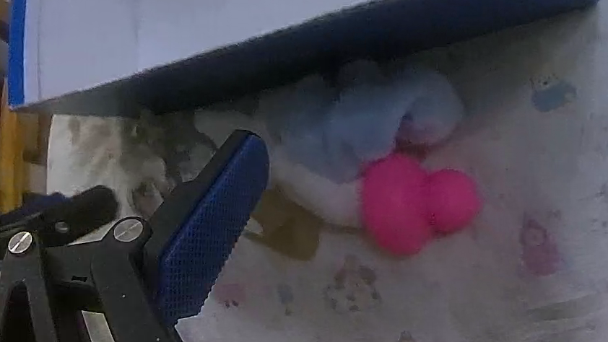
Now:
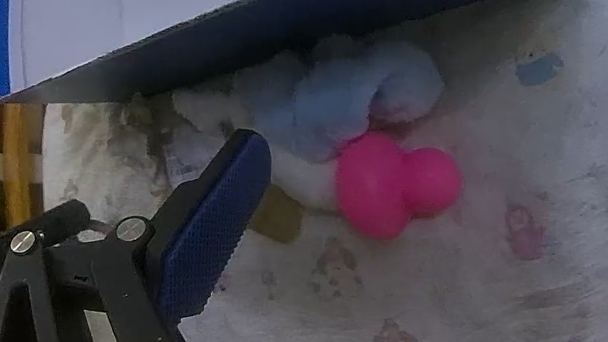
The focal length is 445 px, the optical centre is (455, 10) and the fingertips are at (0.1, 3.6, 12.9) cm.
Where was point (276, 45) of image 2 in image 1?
[304, 69]
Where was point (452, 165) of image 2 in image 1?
[471, 185]
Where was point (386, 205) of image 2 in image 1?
[408, 223]
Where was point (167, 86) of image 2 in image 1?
[185, 105]
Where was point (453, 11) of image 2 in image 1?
[472, 40]
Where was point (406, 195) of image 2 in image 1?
[427, 213]
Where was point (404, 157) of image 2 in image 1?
[425, 178]
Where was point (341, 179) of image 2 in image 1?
[365, 199]
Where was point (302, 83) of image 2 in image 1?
[332, 106]
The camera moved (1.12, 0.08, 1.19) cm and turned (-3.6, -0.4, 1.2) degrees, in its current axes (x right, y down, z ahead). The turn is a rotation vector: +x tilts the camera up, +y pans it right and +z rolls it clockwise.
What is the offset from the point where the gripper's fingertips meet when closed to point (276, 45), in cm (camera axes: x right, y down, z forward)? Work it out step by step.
Match in image 1: (304, 69)
Lens distortion: too large to triangulate
Depth by eye ≈ 17.3 cm
Right of the camera ≈ -7.4 cm
Down from the camera ≈ 1.5 cm
From the fingertips = (right, down, depth) - fingertips = (-7.4, 1.5, 17.3) - (0.1, 3.6, 12.9) = (-7.5, -2.1, 4.4) cm
Between the fingers? no
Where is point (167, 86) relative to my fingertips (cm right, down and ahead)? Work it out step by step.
Match in image 1: (185, 105)
Lens distortion: too large to triangulate
Depth by eye ≈ 22.3 cm
Right of the camera ≈ -17.2 cm
Down from the camera ≈ 4.6 cm
From the fingertips = (right, down, depth) - fingertips = (-17.2, 4.6, 22.3) - (0.1, 3.6, 12.9) = (-17.3, 1.0, 9.4) cm
Between the fingers? no
